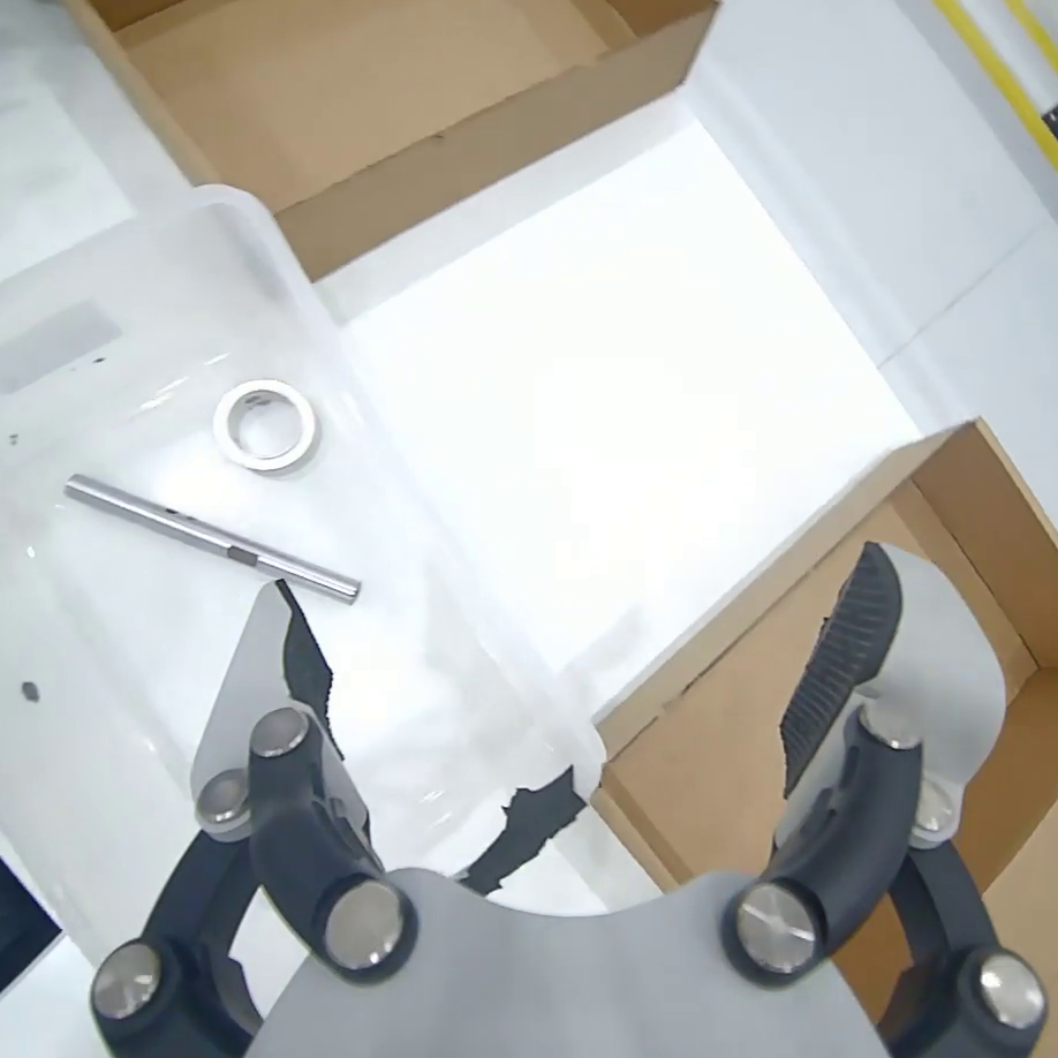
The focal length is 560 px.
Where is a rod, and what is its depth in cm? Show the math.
Location: (213, 538)
Opposite edges: (67, 483), (358, 594)
Apparent size = sqrt((358 - 67)^2 + (594 - 483)^2) = 311 px
True size: about 15.4 cm
Depth = focal length * true size / apparent size = 560 * 15.4 / 311 = 27.7 cm
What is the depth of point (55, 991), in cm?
25.1
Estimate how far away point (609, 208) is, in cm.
37.3
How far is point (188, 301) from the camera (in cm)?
25.3
